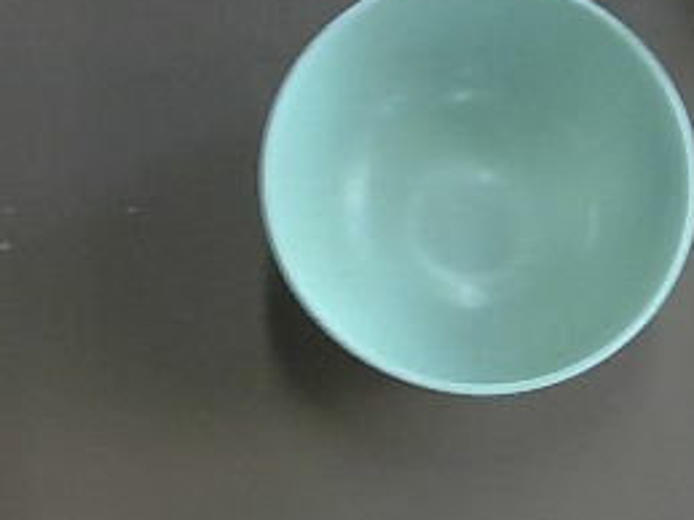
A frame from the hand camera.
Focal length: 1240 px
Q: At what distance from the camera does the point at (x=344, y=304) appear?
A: 39.4 cm
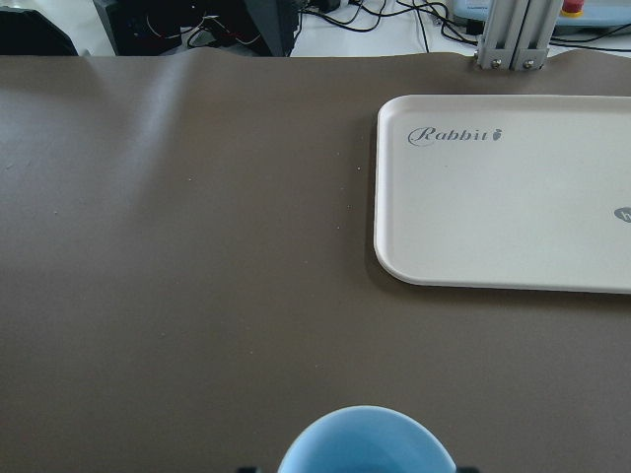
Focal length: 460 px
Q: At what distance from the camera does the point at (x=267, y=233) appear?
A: 37.2 cm
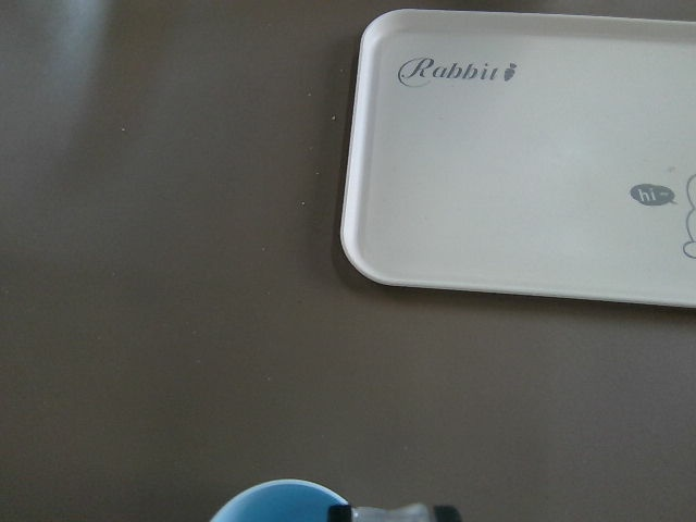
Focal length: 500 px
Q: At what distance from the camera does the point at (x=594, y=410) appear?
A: 28.8 cm
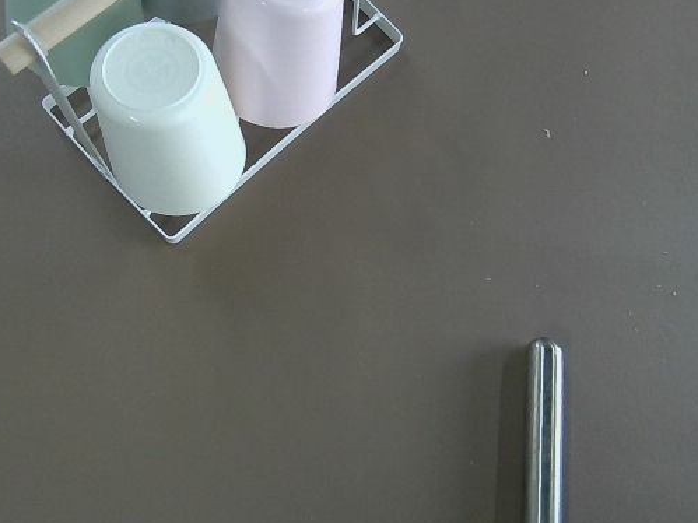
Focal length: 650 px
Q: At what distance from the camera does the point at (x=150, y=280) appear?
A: 42.9 cm
